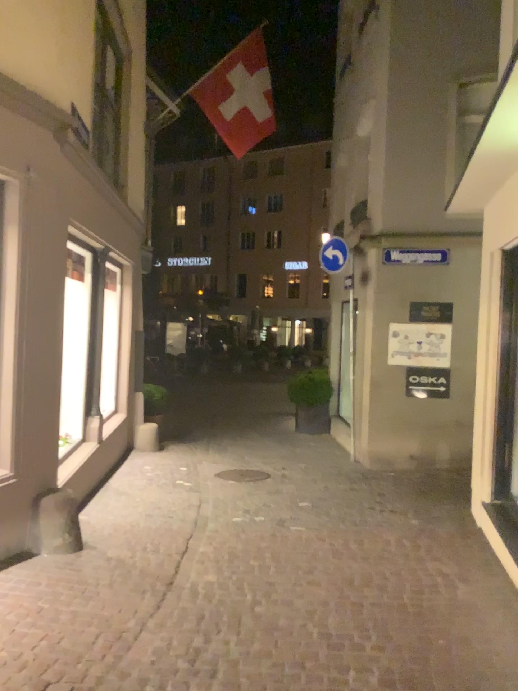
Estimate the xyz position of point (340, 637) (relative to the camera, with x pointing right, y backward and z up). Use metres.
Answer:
(0.45, -3.14, -1.63)

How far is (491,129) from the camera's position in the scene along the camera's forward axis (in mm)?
3354

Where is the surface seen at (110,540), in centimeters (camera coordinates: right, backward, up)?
(-117, -457, -161)

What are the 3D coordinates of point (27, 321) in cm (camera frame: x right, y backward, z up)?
(-167, -415, 12)

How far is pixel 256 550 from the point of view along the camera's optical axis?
4480mm

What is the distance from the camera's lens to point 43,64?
4.22m

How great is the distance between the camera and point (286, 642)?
10.1 feet

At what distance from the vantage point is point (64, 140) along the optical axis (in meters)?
4.63

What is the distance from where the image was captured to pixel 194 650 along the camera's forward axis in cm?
299

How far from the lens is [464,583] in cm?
389

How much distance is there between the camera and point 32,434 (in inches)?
167

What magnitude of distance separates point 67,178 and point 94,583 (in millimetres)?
3135

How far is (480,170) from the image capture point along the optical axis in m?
4.20

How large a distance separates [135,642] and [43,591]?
0.86 meters

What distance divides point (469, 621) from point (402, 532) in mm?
1602

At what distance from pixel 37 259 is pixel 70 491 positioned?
1.92 meters
